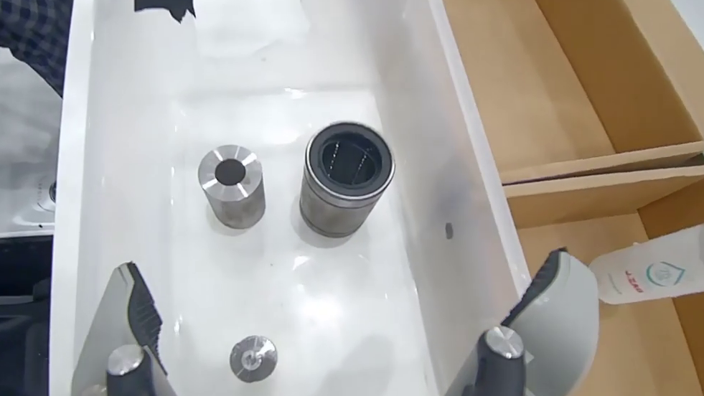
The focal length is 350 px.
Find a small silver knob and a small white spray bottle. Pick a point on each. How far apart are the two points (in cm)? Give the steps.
Small silver knob: pixel (252, 359), depth ~ 18.7 cm
Small white spray bottle: pixel (684, 267), depth ~ 18.7 cm
Offset in the image plane ~ 25.7 cm
Depth offset = 18.7 - 18.7 = 0.0 cm
Distance = sqrt(offset in the image plane**2 + depth offset**2) = sqrt(25.7**2 + 0.0**2) = 25.7 cm
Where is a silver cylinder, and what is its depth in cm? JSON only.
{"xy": [233, 184], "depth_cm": 20.2}
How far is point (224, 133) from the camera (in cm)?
26.9
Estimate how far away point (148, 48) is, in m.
0.223
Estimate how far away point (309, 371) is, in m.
0.227
